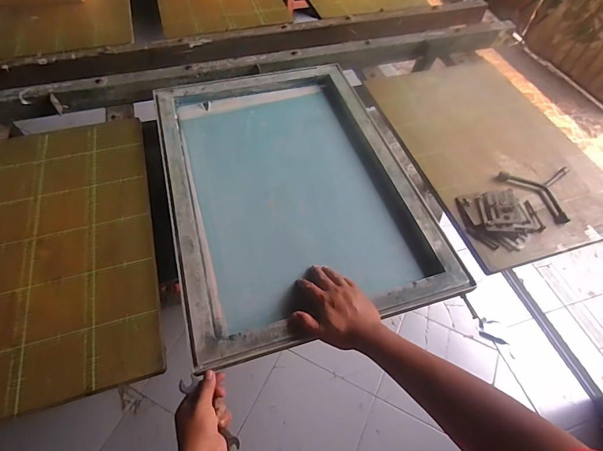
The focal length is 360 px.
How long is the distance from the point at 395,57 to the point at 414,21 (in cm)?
19.1

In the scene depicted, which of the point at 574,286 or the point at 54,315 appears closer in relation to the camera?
the point at 54,315

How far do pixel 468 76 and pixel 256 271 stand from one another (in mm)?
820

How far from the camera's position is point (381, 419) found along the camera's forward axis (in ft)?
4.300

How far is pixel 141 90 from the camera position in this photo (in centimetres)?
86.9

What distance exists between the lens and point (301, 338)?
0.536 meters

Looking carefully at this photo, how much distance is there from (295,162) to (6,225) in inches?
22.12

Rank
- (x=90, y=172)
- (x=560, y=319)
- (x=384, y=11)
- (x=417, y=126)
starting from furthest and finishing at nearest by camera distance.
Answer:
(x=560, y=319) → (x=384, y=11) → (x=417, y=126) → (x=90, y=172)

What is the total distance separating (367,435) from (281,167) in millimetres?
1058

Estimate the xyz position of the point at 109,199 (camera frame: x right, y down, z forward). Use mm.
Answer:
(-376, -51, 704)

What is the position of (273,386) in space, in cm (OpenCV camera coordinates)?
(-10.8, 63.0, 140.6)

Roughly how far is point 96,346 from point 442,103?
92.7 cm

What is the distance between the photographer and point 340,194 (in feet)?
2.372

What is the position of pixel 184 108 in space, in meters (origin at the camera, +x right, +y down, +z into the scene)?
(-0.277, -0.277, 0.851)

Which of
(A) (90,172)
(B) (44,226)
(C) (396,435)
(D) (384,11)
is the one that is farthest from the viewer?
(C) (396,435)

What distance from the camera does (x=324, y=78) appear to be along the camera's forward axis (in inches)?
36.33

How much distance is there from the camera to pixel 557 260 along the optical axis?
172.2cm

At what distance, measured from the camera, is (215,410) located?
497mm

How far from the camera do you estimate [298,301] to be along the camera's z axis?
58.8 centimetres

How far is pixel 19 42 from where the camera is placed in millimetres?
963

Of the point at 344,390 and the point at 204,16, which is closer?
the point at 204,16

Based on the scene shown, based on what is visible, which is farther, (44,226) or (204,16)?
(204,16)

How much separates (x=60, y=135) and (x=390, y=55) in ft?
2.844
